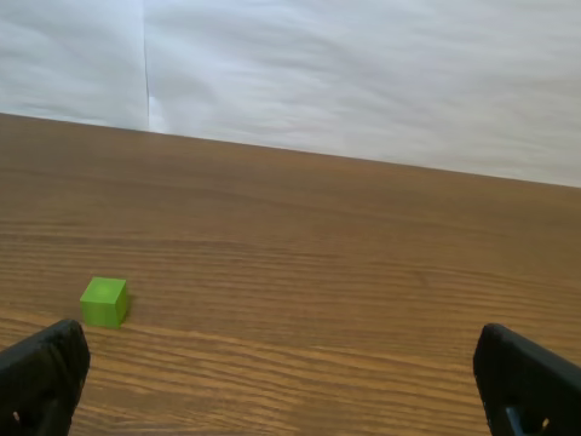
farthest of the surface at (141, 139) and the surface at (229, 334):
the surface at (141, 139)
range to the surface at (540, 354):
8.1 cm
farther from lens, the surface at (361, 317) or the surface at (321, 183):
the surface at (321, 183)
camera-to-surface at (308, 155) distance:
62.8 cm
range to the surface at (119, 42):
56.4 cm
